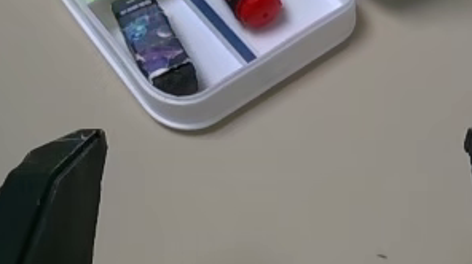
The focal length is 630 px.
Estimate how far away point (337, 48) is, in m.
0.228
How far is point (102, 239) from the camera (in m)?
0.196
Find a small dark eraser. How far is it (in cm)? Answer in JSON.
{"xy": [153, 43], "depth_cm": 21.5}
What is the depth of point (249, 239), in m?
0.192
